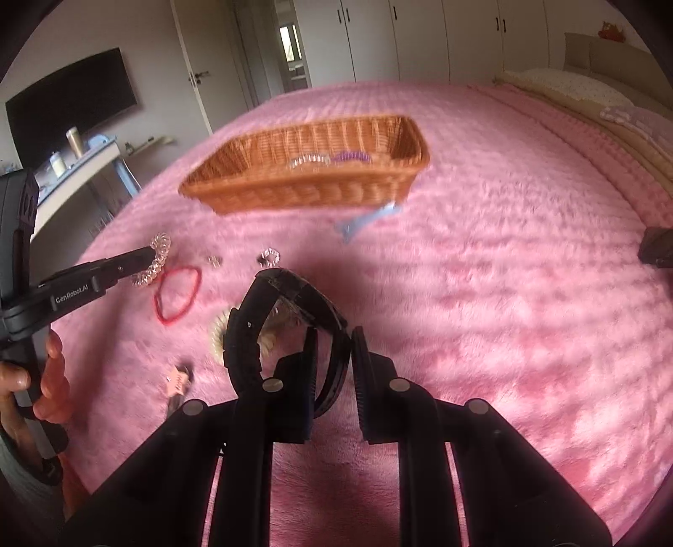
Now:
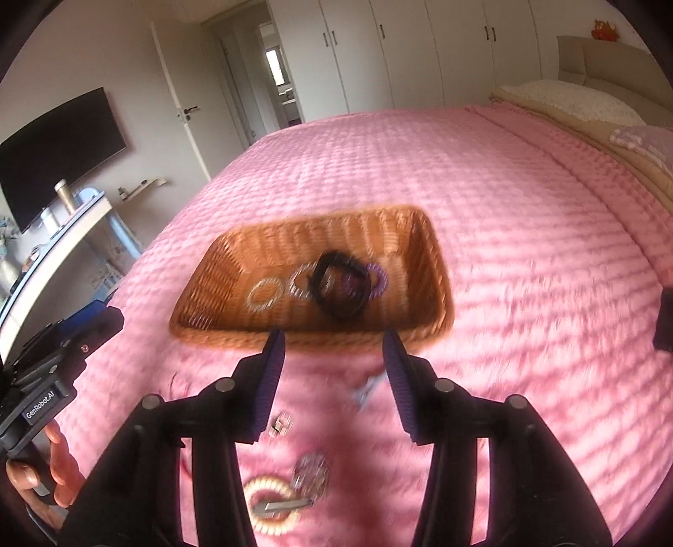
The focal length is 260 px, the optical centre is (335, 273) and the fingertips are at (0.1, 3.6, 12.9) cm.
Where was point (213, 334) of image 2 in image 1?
[217, 184]
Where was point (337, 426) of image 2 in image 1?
[323, 256]
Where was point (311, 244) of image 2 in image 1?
[312, 144]
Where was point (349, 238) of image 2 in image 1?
[345, 138]
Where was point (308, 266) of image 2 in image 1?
[308, 157]
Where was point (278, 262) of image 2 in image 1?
[282, 160]
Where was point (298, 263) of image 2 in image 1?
[299, 157]
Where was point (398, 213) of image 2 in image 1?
[388, 120]
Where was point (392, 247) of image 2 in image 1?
[382, 148]
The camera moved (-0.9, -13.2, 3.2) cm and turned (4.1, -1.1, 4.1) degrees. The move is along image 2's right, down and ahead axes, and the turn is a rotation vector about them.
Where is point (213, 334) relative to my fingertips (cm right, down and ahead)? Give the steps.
Same point in image 1: (217, 184)
Lens distortion: too large to triangulate
Depth: about 22.4 cm
Right of the camera: about -11.6 cm
Down from the camera: about 5.8 cm
From the fingertips = (right, down, depth) - fingertips = (-11.6, 5.8, 22.4) - (0.1, 3.6, 12.9) = (-11.7, 2.2, 9.5) cm
Between the fingers? no
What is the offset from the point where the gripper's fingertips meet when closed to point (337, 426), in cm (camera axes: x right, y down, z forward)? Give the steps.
Same point in image 1: (323, 256)
Lens distortion: too large to triangulate
Depth: about 19.8 cm
Right of the camera: about 0.2 cm
Down from the camera: about 13.3 cm
From the fingertips = (right, down, depth) - fingertips = (0.2, 13.3, 19.8) - (0.1, 3.6, 12.9) = (0.1, 9.7, 6.9) cm
Between the fingers? no
